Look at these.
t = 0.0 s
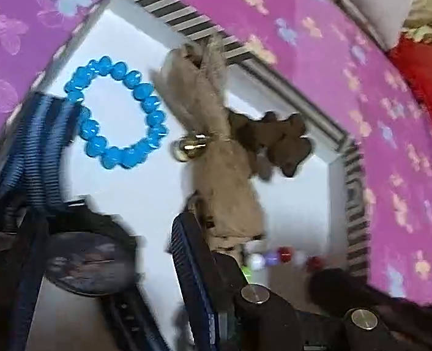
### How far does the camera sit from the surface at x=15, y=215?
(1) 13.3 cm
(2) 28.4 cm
1

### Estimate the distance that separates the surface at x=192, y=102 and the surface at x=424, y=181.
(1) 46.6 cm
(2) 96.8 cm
1

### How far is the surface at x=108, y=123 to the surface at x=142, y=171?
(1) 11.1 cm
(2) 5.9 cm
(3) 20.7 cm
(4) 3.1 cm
4

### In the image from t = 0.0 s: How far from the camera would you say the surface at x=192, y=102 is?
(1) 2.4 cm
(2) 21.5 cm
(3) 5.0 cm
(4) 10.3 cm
2

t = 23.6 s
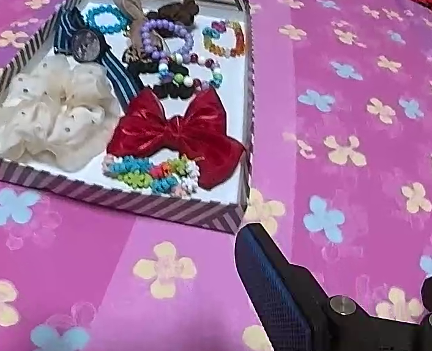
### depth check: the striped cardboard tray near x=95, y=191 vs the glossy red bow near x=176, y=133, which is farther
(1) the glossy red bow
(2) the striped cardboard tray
1

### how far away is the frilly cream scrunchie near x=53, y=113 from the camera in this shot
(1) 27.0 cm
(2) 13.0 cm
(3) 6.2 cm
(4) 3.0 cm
1

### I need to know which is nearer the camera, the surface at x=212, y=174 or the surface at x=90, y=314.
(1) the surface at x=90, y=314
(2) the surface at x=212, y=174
1

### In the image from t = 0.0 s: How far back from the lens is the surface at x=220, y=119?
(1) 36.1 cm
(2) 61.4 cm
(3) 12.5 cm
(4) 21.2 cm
4

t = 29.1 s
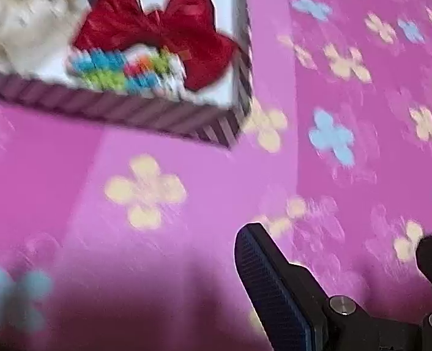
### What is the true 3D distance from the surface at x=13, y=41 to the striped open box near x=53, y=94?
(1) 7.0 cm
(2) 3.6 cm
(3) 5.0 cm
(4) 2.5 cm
3

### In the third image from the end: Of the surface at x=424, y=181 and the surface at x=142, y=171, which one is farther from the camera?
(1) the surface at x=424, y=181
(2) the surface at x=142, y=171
1

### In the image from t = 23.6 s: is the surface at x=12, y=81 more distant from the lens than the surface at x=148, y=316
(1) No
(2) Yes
2

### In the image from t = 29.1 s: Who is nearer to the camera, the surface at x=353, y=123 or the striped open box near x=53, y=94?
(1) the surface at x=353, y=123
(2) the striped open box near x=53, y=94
2

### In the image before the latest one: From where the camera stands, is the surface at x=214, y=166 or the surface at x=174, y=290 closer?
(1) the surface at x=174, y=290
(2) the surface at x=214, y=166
1

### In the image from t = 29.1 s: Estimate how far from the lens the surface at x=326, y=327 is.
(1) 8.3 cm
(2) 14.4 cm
1

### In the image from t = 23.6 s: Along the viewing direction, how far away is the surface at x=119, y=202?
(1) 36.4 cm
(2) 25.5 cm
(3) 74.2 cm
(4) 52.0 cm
2

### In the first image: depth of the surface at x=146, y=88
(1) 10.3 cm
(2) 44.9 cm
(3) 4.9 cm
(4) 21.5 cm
4

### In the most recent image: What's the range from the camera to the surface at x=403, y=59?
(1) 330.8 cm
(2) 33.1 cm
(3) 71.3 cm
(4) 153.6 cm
2

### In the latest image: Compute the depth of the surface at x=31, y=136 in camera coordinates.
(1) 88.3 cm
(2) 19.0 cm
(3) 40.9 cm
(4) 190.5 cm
2

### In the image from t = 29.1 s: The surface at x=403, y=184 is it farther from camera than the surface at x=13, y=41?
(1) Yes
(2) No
1

